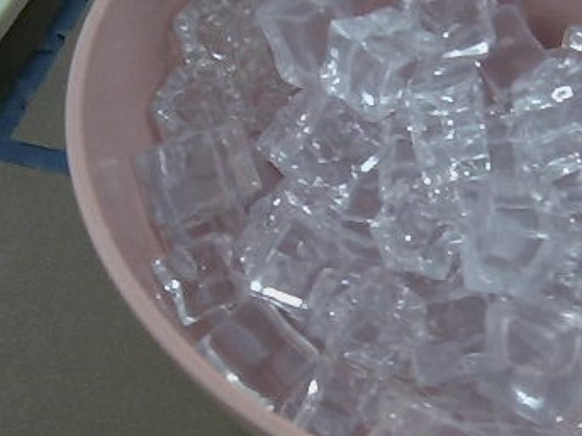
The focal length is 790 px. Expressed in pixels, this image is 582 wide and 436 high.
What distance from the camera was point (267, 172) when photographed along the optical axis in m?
0.216

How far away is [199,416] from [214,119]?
88 mm

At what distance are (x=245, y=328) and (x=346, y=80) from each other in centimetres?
7.7

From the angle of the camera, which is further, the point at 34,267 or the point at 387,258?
the point at 34,267

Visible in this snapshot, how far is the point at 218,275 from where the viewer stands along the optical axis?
7.66 inches

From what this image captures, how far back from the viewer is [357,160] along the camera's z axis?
216 mm

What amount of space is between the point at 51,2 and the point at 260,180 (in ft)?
0.552

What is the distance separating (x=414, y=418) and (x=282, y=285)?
4.8 centimetres

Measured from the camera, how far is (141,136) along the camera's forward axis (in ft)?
0.686

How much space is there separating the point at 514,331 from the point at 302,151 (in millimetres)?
74

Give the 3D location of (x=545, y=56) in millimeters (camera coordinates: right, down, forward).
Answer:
(78, -49, 238)

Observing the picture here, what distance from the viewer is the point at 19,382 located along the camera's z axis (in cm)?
24.2

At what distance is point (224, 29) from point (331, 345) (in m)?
0.096

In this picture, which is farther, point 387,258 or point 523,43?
point 523,43

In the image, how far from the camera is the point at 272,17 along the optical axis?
22.6cm

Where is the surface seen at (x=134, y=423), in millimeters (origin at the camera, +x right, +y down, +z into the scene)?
(-46, 60, 234)

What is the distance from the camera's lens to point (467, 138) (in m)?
0.210

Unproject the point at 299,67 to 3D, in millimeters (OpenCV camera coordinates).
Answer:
(3, -43, 227)

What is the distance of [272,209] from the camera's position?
205mm

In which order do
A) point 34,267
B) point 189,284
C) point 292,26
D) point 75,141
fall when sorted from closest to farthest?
point 75,141 → point 189,284 → point 292,26 → point 34,267

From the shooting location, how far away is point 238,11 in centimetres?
22.9

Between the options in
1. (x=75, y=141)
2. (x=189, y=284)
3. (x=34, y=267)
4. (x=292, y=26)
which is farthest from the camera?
(x=34, y=267)
